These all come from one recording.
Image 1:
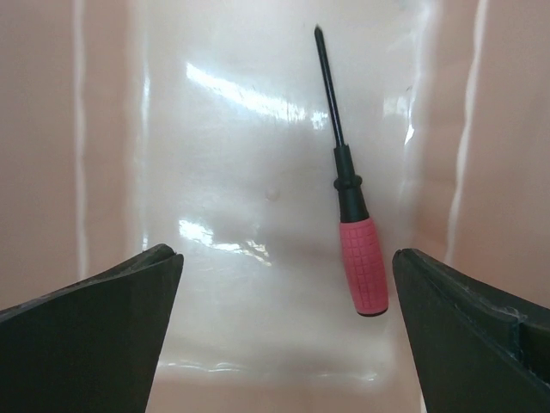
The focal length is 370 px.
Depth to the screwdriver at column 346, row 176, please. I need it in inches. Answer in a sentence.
It's 8.2 inches away.
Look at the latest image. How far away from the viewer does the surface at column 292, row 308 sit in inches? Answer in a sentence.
I'd say 9.0 inches.
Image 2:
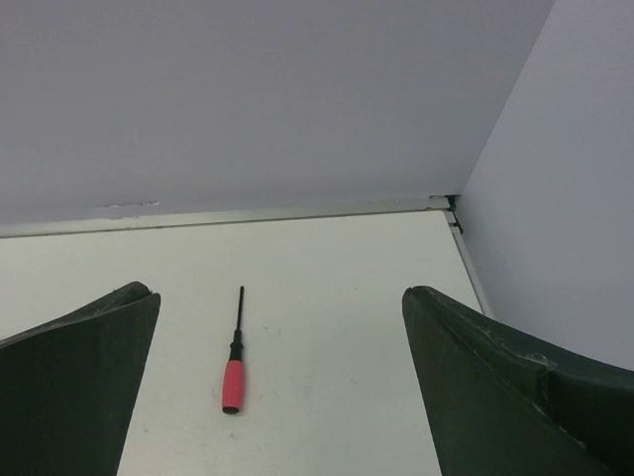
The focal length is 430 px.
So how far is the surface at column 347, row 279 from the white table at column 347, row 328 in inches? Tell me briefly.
roughly 2.8 inches
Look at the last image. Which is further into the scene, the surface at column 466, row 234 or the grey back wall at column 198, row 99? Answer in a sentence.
The surface at column 466, row 234, it's more distant.
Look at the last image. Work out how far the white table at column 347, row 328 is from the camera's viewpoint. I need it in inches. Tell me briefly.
20.9 inches or so.
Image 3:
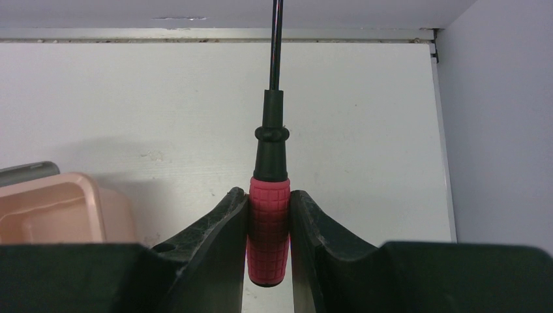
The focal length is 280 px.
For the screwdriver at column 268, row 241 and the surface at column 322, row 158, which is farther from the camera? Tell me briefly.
Looks like the surface at column 322, row 158.
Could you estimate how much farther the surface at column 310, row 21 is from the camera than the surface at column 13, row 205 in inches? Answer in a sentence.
The surface at column 310, row 21 is farther by 5.8 inches.
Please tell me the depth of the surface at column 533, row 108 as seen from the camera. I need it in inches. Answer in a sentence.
The surface at column 533, row 108 sits about 14.9 inches away.
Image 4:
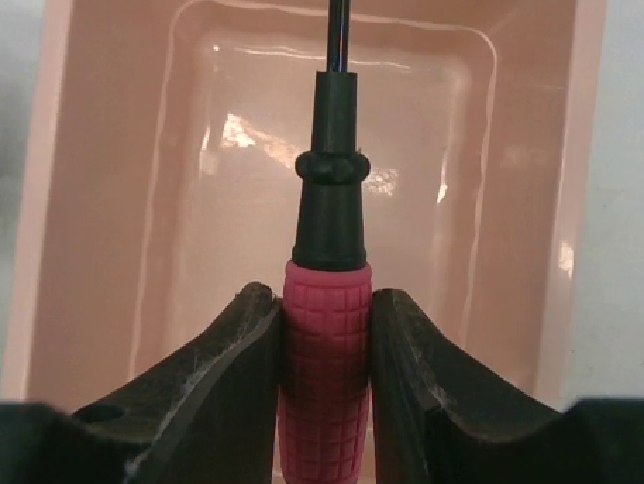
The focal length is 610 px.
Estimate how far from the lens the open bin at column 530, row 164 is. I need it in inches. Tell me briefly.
10.6 inches from the camera.
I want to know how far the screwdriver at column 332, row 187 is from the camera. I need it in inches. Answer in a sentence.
The camera is 5.1 inches from the screwdriver at column 332, row 187.
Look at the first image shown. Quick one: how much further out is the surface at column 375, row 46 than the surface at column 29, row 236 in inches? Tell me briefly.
Close to 1.1 inches.
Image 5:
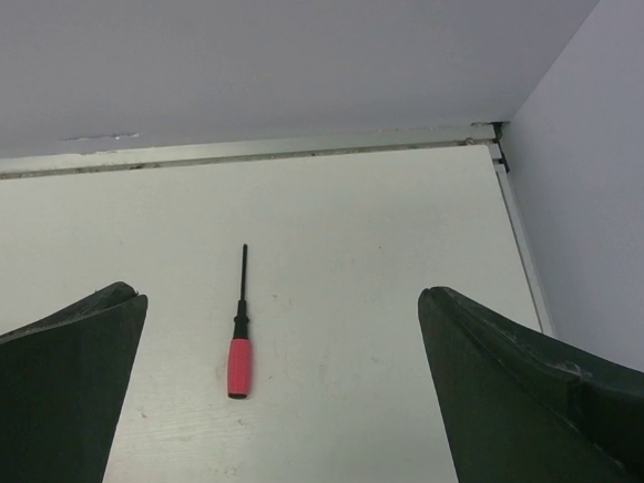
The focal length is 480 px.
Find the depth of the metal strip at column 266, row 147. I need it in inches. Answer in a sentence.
I'd say 22.7 inches.
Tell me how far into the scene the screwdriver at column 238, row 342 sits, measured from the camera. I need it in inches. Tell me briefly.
Maybe 18.5 inches.
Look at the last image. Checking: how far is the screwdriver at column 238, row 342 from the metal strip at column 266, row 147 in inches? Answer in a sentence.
They're about 9.4 inches apart.
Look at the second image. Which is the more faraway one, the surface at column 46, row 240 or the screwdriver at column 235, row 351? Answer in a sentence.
The surface at column 46, row 240 is the more distant one.
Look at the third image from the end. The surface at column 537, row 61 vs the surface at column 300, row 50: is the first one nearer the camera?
yep
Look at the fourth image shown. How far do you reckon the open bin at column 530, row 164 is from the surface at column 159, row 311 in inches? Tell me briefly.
Estimated: 8.8 inches.
